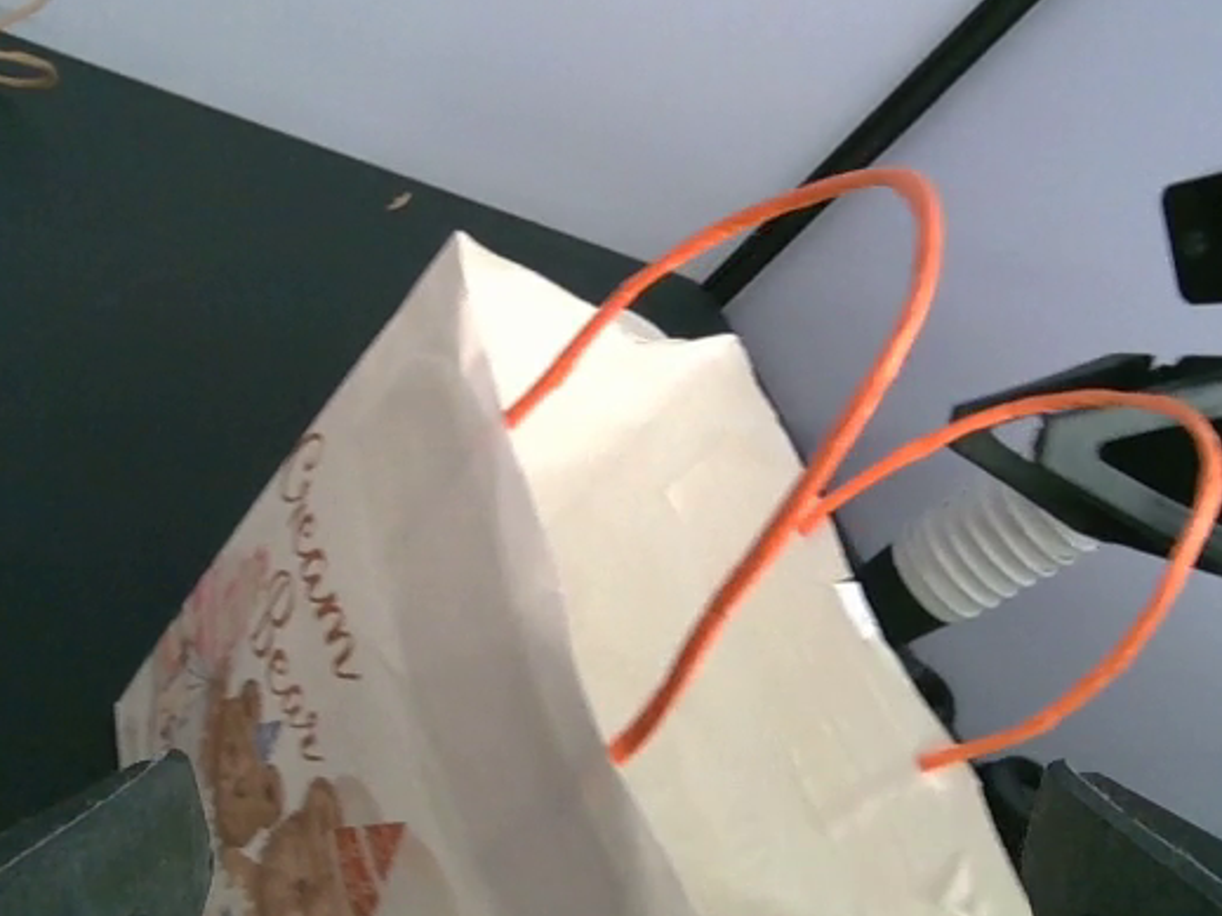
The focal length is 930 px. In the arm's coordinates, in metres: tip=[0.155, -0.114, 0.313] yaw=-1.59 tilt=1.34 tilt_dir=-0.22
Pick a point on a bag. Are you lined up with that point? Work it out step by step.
Bag: pixel (450, 596)
Spot straight below the gripper: below the picture
Gap right in the picture ≈ 0.009 m
Gap up in the picture ≈ 0.082 m
Picture right, in the arm's axes = (cos(yaw), sin(yaw)) = (cos(-1.59), sin(-1.59)) = (-0.019, -1.000)
Picture up, in the arm's axes = (-sin(yaw), cos(yaw)) = (1.000, -0.019)
Move = gap right × picture right + gap up × picture up = 0.009 × (-0.019, -1.000) + 0.082 × (1.000, -0.019) = (0.082, -0.011) m
Goal = tip + move = (0.155, -0.114) + (0.082, -0.011) = (0.237, -0.125) m
Distance to move = √(0.082² + (-0.011)²) = 0.083 m
Lined up (within 0.02 m)? 0.083 ≥ 0.02, so no
